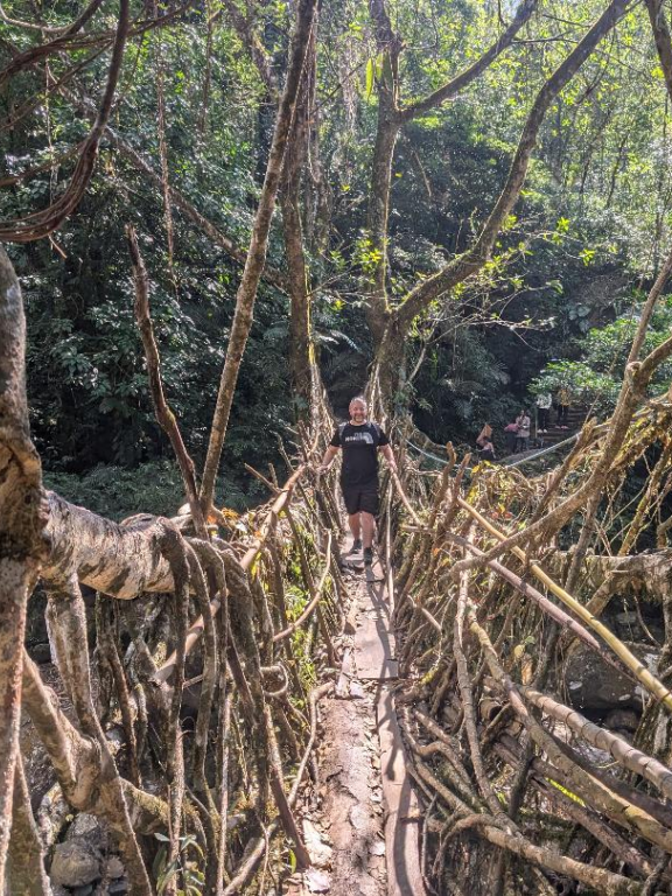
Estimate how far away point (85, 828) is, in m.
3.19
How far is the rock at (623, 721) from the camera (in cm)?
563.3
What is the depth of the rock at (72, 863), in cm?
299.0
